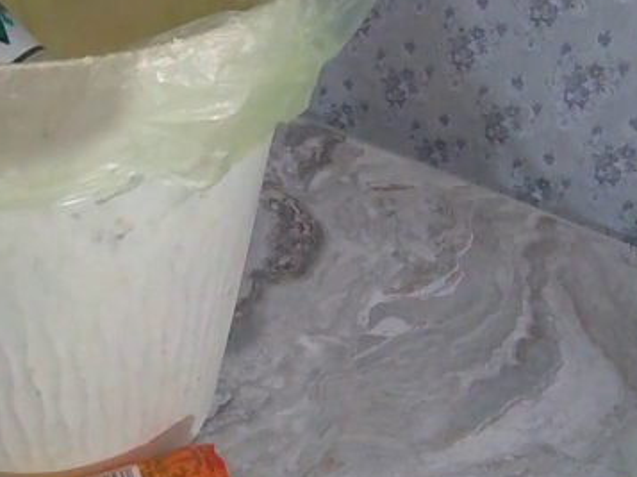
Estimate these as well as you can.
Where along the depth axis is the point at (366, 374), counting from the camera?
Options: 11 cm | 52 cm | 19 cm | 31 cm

52 cm

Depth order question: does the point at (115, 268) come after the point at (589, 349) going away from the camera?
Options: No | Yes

No

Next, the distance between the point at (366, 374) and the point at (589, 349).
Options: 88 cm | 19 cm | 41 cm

19 cm

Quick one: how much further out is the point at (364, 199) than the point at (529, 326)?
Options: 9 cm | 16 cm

9 cm

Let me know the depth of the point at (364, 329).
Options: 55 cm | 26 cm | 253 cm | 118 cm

55 cm

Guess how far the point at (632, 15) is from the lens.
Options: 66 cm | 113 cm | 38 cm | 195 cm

66 cm

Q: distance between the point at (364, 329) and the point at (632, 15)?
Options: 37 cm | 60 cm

37 cm

